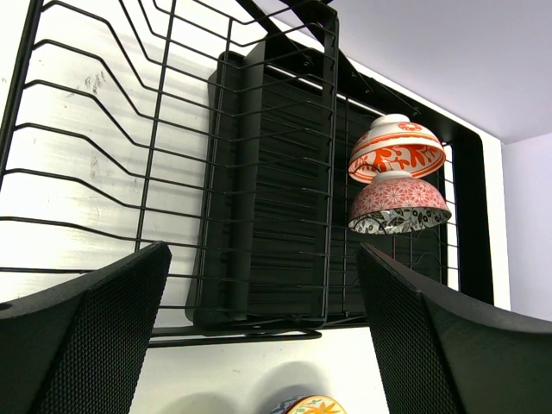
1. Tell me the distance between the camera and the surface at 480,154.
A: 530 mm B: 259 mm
A
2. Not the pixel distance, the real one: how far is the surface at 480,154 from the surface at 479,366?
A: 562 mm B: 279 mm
A
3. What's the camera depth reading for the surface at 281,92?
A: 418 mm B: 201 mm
A
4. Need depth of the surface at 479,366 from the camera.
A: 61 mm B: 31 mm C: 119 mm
A
